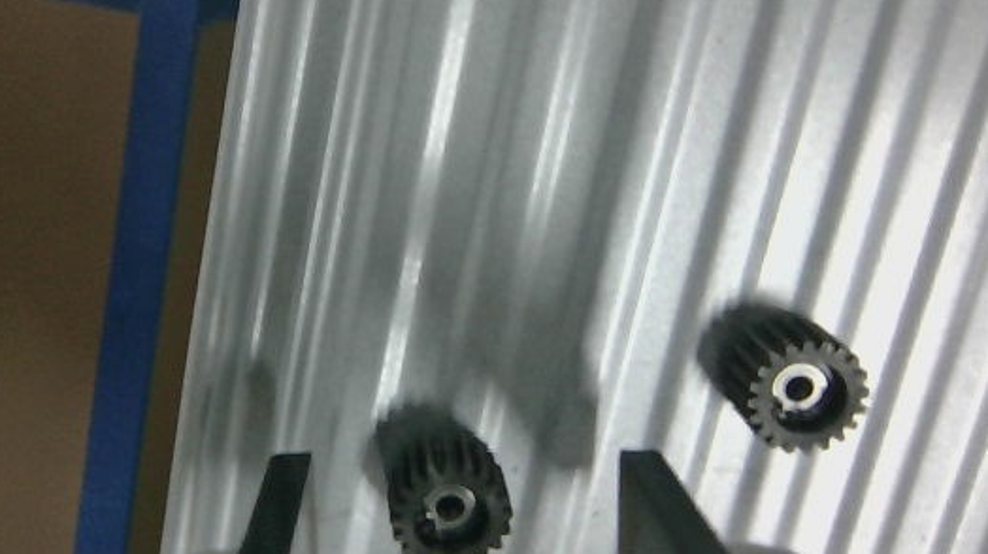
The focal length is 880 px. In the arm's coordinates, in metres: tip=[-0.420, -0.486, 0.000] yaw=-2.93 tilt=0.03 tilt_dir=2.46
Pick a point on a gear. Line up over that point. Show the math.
Gear: at (787, 375)
Spot straight below the gripper: (464, 498)
Gap right in the image ≈ 0.055 m
Gap up in the image ≈ 0.024 m
Image right, in the arm's axes = (cos(yaw), sin(yaw)) = (cos(-2.93), sin(-2.93)) = (-0.978, -0.210)
Image up, in the arm's axes = (-sin(yaw), cos(yaw)) = (0.210, -0.978)
Move = gap right * image right + gap up * image up = 0.055 * (-0.978, -0.210) + 0.024 * (0.210, -0.978) = (-0.049, -0.035) m
Goal = tip + move = (-0.420, -0.486) + (-0.049, -0.035) = (-0.469, -0.521) m
Distance to move = sqrt((-0.049)^2 + (-0.035)^2) = 0.060 m
Lined up already (within 0.02 m)? 0.060 >= 0.02, so no
